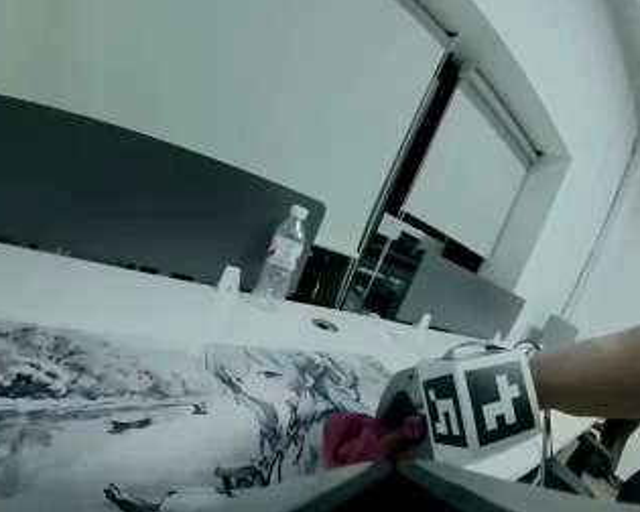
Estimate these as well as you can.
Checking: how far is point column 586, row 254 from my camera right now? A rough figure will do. 179 cm
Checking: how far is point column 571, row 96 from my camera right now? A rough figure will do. 113 cm
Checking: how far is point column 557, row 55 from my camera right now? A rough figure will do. 101 cm
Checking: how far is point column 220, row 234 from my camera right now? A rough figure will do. 65 cm
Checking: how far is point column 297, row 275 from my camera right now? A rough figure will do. 75 cm
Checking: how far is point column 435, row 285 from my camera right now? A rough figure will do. 96 cm
